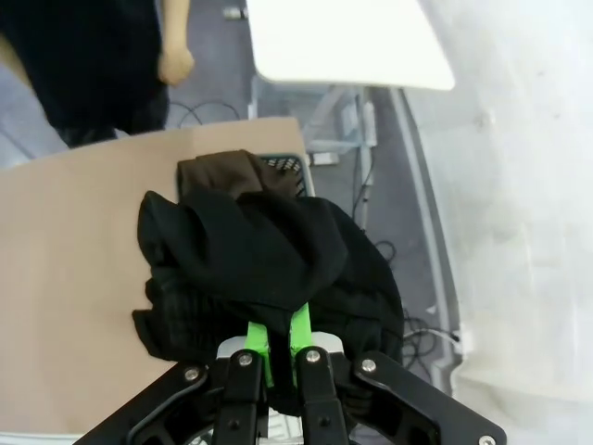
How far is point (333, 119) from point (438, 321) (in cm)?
127.3

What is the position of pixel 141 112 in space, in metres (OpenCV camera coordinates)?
(-0.402, -0.299, 0.781)

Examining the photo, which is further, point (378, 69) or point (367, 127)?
point (367, 127)

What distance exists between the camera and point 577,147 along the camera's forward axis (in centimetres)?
87.9

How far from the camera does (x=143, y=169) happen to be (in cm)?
63.1

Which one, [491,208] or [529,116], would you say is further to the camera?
[491,208]

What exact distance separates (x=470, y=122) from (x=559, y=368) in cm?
117.6

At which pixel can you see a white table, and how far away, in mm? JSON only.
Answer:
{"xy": [343, 42], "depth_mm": 822}

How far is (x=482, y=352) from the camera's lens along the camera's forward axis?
1.468m

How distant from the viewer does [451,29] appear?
1362 millimetres

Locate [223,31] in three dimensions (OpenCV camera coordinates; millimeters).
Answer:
(-422, -1153, 1721)

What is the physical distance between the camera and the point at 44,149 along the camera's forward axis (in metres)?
1.366

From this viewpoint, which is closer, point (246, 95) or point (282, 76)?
point (282, 76)

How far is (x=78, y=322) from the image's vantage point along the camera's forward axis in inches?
21.56

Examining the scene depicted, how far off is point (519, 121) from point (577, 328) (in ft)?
2.807

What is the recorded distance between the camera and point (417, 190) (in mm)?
1844

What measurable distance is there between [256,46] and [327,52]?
0.188 meters

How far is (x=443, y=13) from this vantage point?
4.525 ft

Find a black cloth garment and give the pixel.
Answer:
(264,248)
